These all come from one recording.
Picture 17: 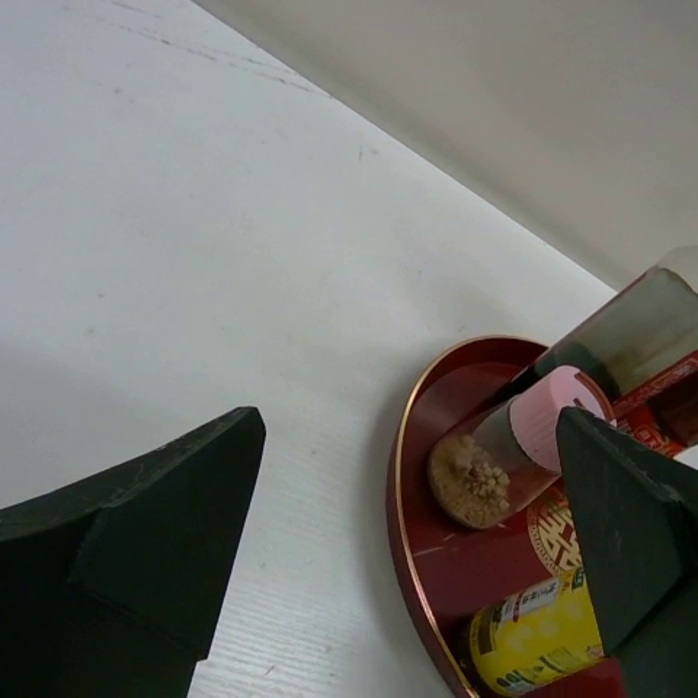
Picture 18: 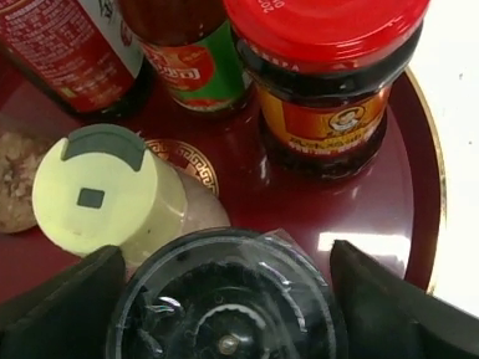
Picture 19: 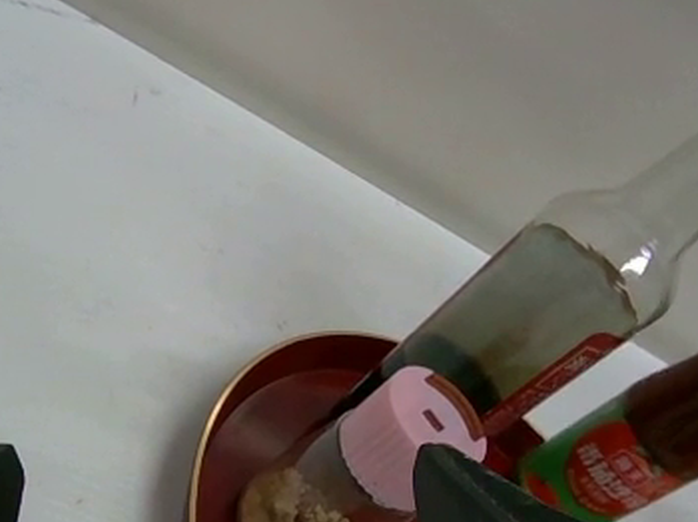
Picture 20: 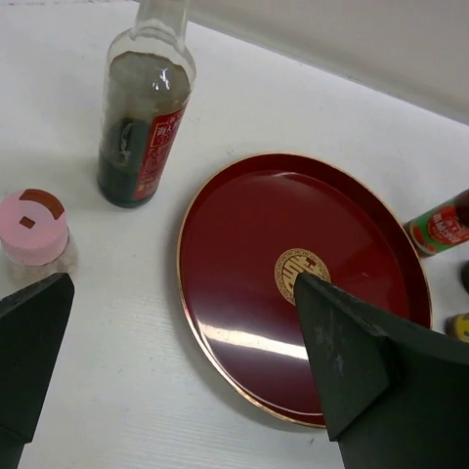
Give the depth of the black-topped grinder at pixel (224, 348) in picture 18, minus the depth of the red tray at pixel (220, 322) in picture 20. -26.7 cm.
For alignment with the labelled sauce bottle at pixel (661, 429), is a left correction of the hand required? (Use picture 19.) Nope.
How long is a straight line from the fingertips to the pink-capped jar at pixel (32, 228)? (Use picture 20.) About 15.6 cm.
